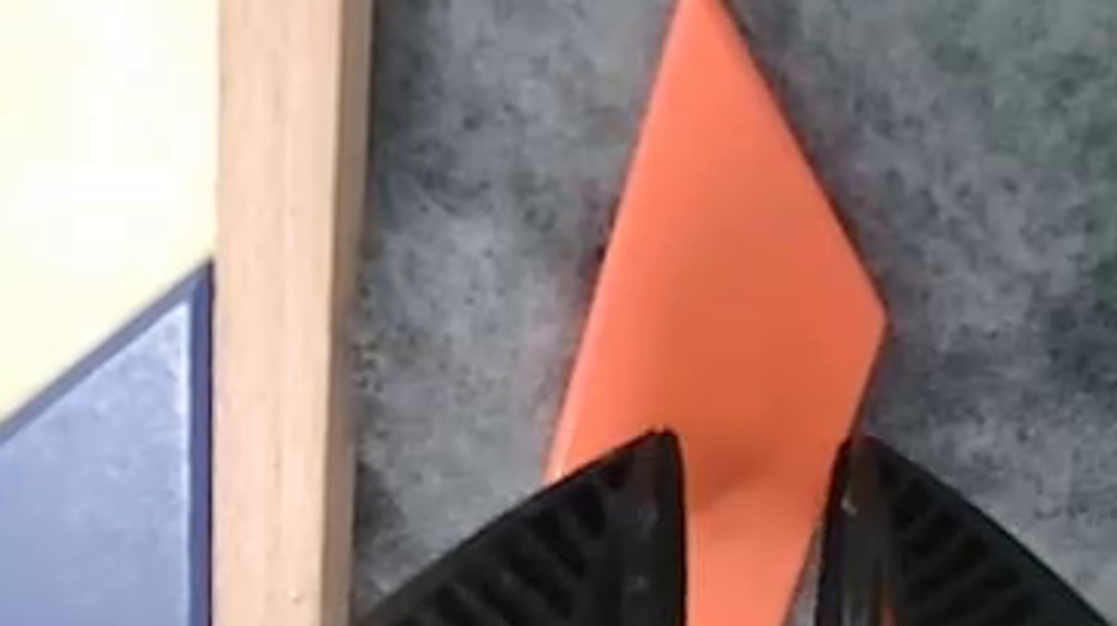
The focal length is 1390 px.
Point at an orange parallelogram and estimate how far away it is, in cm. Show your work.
Location: (716, 299)
Edge pixels: (584, 329), (859, 407)
Size in the image = sqrt((859 - 584)**2 + (407 - 329)**2) = 286 px
Actual size ~ 2.6 cm
Distance = focal length * actual size / size in the image = 1390 * 2.6 / 286 = 12.6 cm
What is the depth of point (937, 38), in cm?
12.5
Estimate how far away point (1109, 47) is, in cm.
12.4
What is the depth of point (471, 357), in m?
0.136
